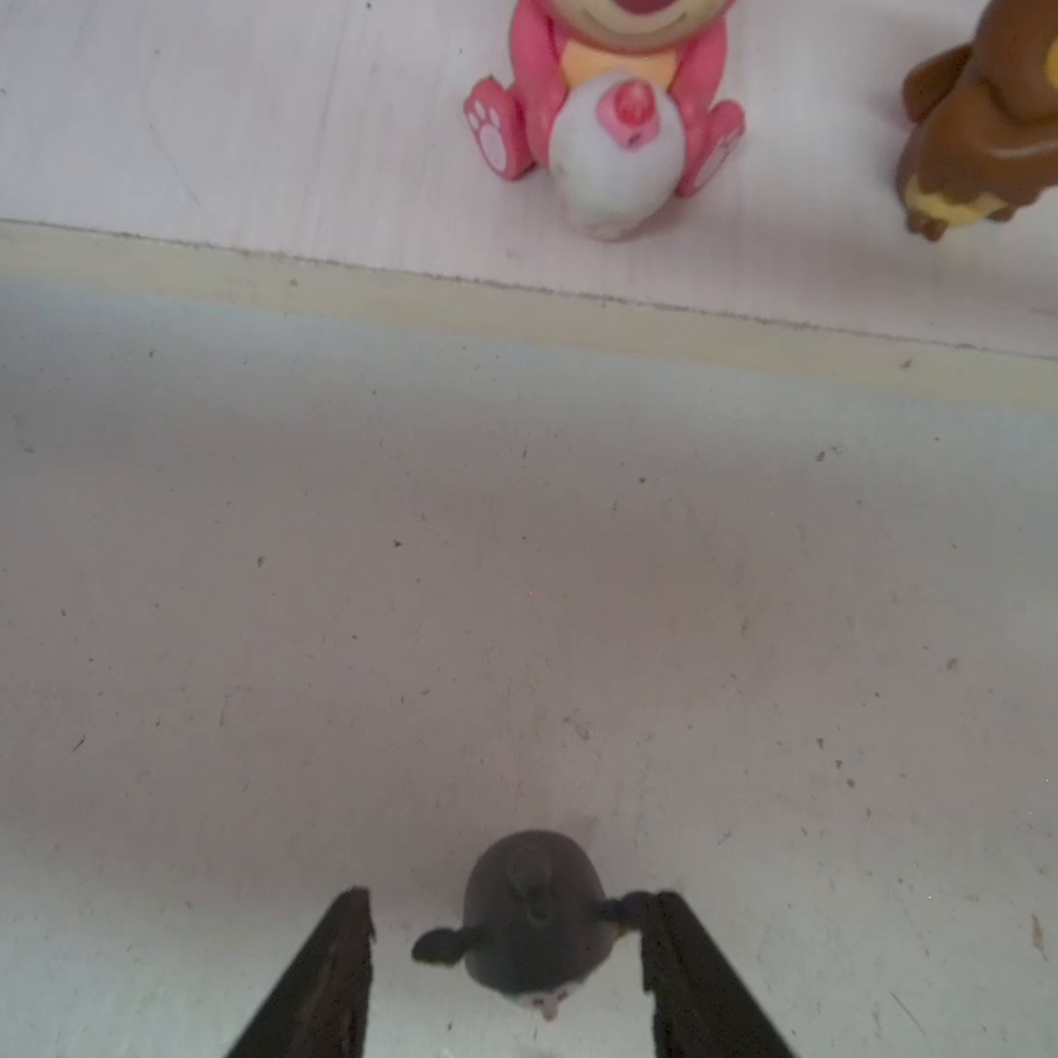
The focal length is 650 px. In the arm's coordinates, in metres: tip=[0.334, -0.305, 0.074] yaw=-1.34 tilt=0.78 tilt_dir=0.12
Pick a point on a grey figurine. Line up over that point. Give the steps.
Grey figurine: pixel (543, 924)
Spot straight below the gripper: (492, 904)
Gap right in the picture ≈ 0.009 m
Gap up in the picture ≈ -0.002 m
Picture right, in the arm's axes = (cos(yaw), sin(yaw)) = (cos(-1.34), sin(-1.34)) = (0.229, -0.973)
Picture up, in the arm's axes = (-sin(yaw), cos(yaw)) = (0.973, 0.229)
Move = gap right × picture right + gap up × picture up = 0.009 × (0.229, -0.973) + (-0.002) × (0.973, 0.229) = (0.000, -0.009) m
Target = tip + move = (0.334, -0.305) + (0.000, -0.009) = (0.334, -0.314) m
Distance to move = √(0.000² + (-0.009)²) = 0.009 m
Lined up to begin with (within 0.02 m)? 0.009 < 0.02, so yes
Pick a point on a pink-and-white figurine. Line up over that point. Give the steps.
Pink-and-white figurine: pixel (652, 43)
Spot straight below the gripper: (492, 904)
Gap right in the picture ≈ 0.018 m
Gap up in the picture ≈ 0.119 m
Picture right, in the arm's axes = (cos(yaw), sin(yaw)) = (cos(-1.34), sin(-1.34)) = (0.229, -0.973)
Picture up, in the arm's axes = (-sin(yaw), cos(yaw)) = (0.973, 0.229)
Move = gap right × picture right + gap up × picture up = 0.018 × (0.229, -0.973) + 0.119 × (0.973, 0.229) = (0.120, 0.010) m
Target = tip + move = (0.334, -0.305) + (0.120, 0.010) = (0.454, -0.295) m
Distance to move = √(0.120² + 0.010²) = 0.120 m
Lined up to begin with (within 0.02 m)? 0.120 ≥ 0.02, so no
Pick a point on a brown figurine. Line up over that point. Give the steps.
Brown figurine: pixel (1013, 128)
Spot straight below the gripper: (492, 904)
Gap right in the picture ≈ 0.079 m
Gap up in the picture ≈ 0.115 m
Picture right, in the arm's axes = (cos(yaw), sin(yaw)) = (cos(-1.34), sin(-1.34)) = (0.229, -0.973)
Picture up, in the arm's axes = (-sin(yaw), cos(yaw)) = (0.973, 0.229)
Move = gap right × picture right + gap up × picture up = 0.079 × (0.229, -0.973) + 0.115 × (0.973, 0.229) = (0.130, -0.051) m
Target = tip + move = (0.334, -0.305) + (0.130, -0.051) = (0.464, -0.356) m
Distance to move = √(0.130² + (-0.051)²) = 0.140 m
Lined up to begin with (within 0.02 m)? 0.140 ≥ 0.02, so no
